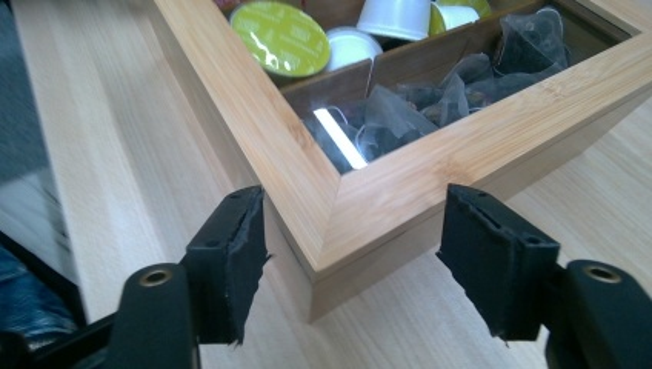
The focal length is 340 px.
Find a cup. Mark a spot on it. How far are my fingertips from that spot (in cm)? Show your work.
Where the fingertips would meet: at (351, 203), depth ≈ 11.2 cm
Cup: at (392, 19), depth ≈ 19.6 cm
Ahead = object depth − fingertip depth = 19.6 − 11.2 = 8.4 cm
Right of the fingertips ≈ 3.1 cm
Down from the fingertips ≈ -10.4 cm
Total distance = √(ahead² + right² + down²) = √(8.4² + 3.1² + (-10.4)²) = 13.7 cm
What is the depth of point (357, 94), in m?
0.17
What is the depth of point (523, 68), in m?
0.19
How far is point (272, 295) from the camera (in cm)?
17.2
